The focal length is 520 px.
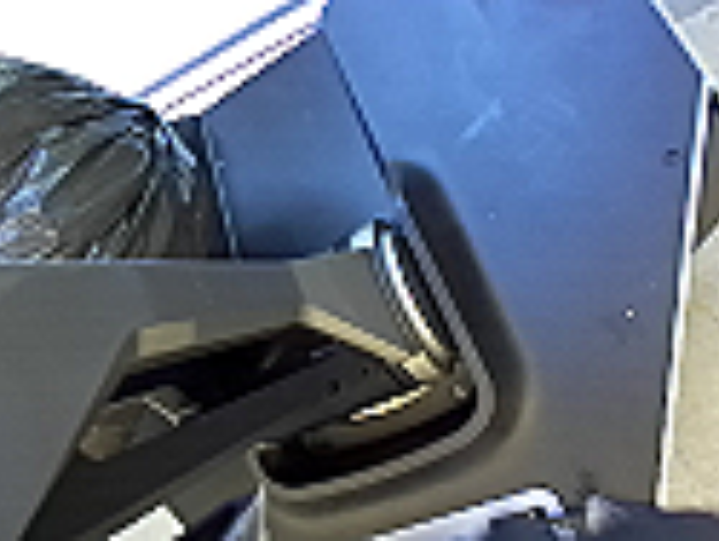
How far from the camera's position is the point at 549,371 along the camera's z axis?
0.370m

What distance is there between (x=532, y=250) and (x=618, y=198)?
0.070m

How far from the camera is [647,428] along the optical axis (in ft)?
1.133

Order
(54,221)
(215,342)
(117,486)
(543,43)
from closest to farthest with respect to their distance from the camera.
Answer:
1. (117,486)
2. (215,342)
3. (54,221)
4. (543,43)

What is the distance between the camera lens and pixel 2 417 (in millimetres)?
121

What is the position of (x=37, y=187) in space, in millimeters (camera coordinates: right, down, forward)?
(-199, -52, 322)

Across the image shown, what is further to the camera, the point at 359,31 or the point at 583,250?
the point at 359,31

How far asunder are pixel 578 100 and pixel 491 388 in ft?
0.751

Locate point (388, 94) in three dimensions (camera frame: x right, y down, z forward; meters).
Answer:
(0.025, -0.155, 0.459)

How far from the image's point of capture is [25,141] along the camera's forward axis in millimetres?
331

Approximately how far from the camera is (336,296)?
12.21 inches

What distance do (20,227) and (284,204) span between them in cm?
25.1

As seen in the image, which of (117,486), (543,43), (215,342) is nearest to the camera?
(117,486)

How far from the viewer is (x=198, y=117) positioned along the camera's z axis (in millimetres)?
601

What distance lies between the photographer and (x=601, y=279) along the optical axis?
1.209 ft

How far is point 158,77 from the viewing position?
0.904 metres

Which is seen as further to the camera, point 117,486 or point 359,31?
point 359,31

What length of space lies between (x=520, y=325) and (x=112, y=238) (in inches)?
11.39

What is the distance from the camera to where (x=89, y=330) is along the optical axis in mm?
151

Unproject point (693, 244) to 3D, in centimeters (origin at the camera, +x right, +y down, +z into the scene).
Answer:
(24.2, -1.9, 37.5)

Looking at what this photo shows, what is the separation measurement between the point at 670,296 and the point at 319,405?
0.818ft

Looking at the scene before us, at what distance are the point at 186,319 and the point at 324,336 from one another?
120 mm
